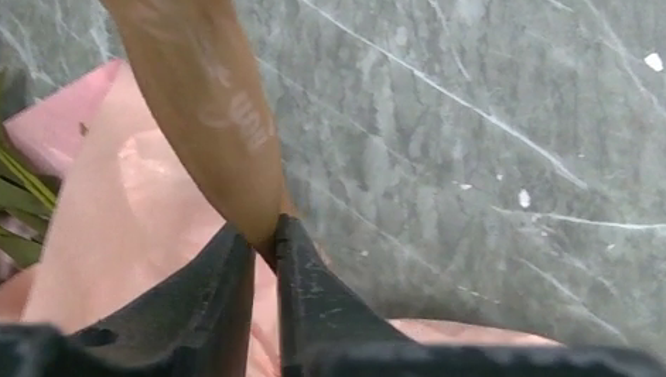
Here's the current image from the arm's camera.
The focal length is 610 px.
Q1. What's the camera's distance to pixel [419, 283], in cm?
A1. Around 28.1cm.

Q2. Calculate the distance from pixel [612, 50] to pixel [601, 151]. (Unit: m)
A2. My estimate is 0.056m.

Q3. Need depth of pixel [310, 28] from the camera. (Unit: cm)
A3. Around 29.7cm.

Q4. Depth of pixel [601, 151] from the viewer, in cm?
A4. Pixel [601, 151] sits about 30.8cm away.

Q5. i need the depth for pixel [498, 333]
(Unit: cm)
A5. It's roughly 23.1cm from the lens.

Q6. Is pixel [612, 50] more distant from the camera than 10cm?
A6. Yep.

